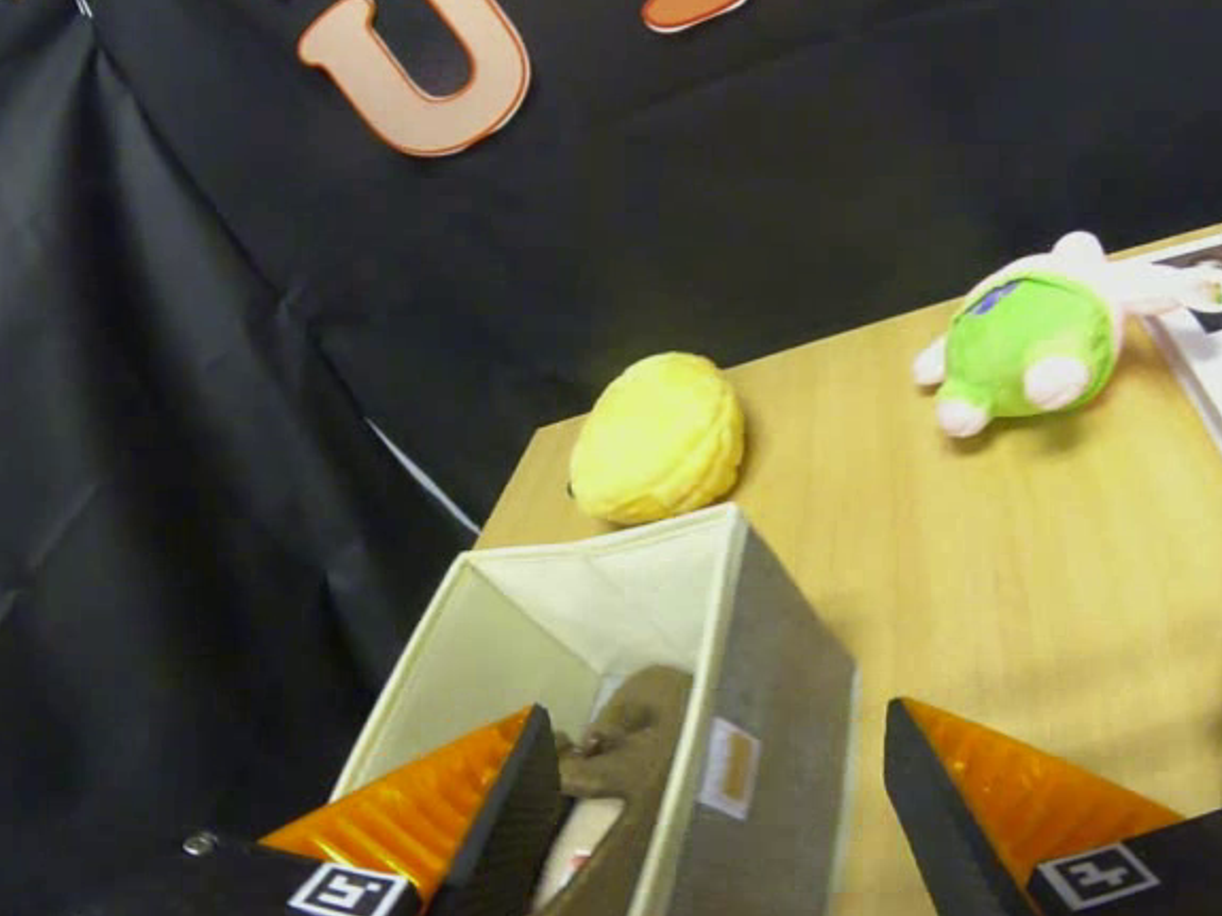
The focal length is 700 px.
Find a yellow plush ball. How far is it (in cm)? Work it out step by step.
Pixel: (657, 438)
Endpoints: (568, 460), (743, 416)
Size in the image = √((743 − 568)² + (460 − 416)²) = 180 px
Real size ≈ 15.3 cm
Depth = focal length × real size ÷ size in the image = 700 × 15.3 ÷ 180 = 59.5 cm
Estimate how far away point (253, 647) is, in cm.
75.4
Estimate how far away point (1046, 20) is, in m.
0.512
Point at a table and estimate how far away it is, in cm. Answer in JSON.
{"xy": [1097, 570], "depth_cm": 36.6}
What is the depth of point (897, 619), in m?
0.415
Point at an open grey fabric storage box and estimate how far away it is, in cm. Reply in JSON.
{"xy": [761, 761], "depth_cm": 25.2}
